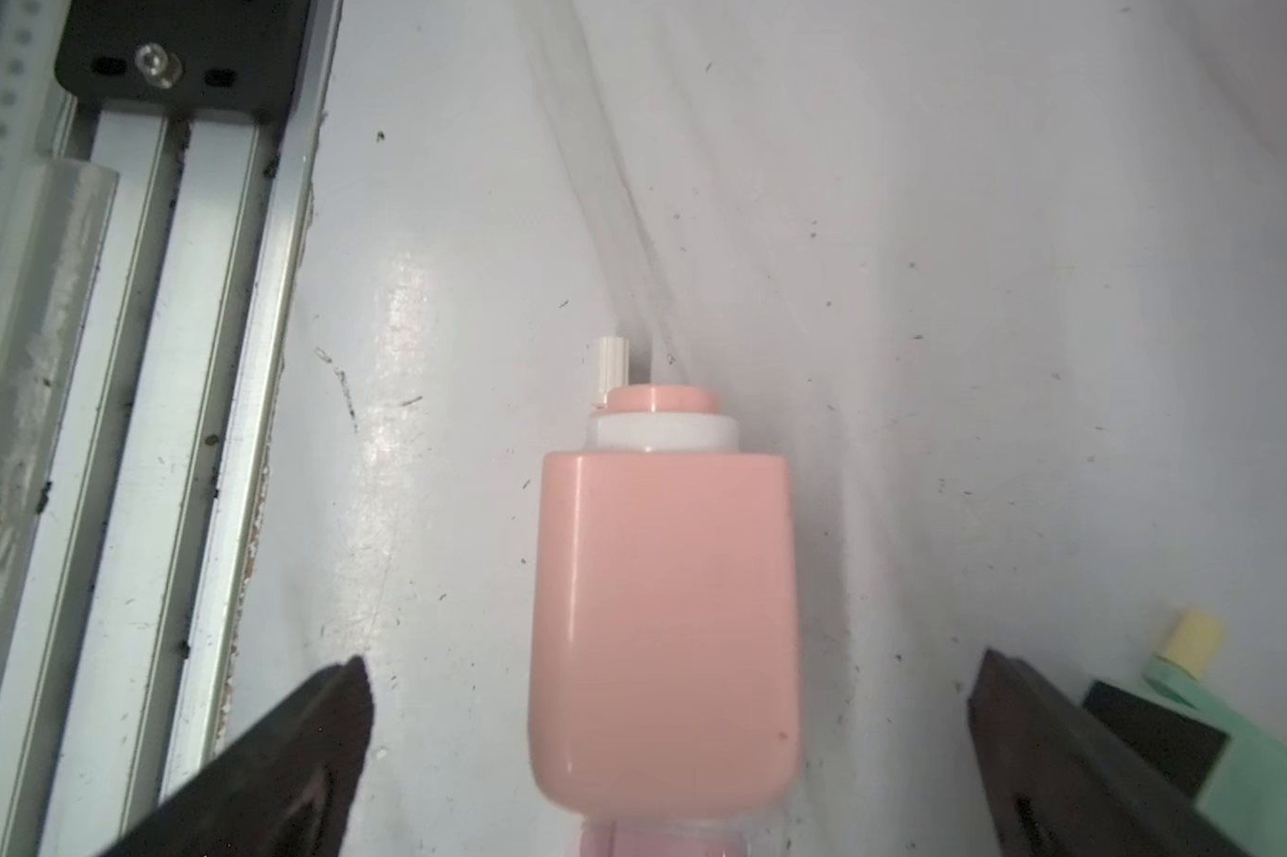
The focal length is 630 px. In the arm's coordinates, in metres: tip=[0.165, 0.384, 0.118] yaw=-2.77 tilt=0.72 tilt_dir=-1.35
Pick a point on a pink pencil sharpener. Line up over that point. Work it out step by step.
Pink pencil sharpener: pixel (664, 609)
Spot straight below the gripper: (652, 662)
Gap right in the image ≈ 0.002 m
Gap up in the image ≈ 0.009 m
Image right, in the arm's axes = (cos(yaw), sin(yaw)) = (cos(-2.77), sin(-2.77)) = (-0.932, -0.363)
Image up, in the arm's axes = (-sin(yaw), cos(yaw)) = (0.363, -0.932)
Move = gap right × image right + gap up × image up = 0.002 × (-0.932, -0.363) + 0.009 × (0.363, -0.932) = (0.001, -0.009) m
Goal = tip + move = (0.165, 0.384) + (0.001, -0.009) = (0.166, 0.375) m
Length of the move = √(0.001² + (-0.009)²) = 0.009 m
Lined up already (within 0.02 m)? 0.009 < 0.02, so yes
